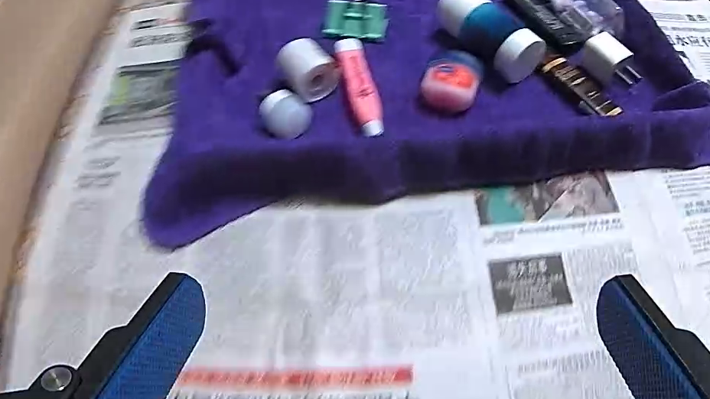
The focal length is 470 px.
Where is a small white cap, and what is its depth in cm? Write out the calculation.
Position in the image: (521, 53)
Edge pixels: (499, 74), (537, 36)
Size in the image = sqrt((537 - 499)^2 + (74 - 36)^2) = 54 px
Physical size: about 3.5 cm
Depth = focal length * physical size / size in the image = 470 * 3.5 / 54 = 30.5 cm
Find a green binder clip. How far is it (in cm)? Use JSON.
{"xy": [346, 18], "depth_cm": 32.8}
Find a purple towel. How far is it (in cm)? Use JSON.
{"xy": [219, 170], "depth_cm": 22.8}
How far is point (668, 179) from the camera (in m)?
0.27
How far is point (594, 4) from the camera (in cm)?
34.0
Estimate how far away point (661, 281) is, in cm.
22.9
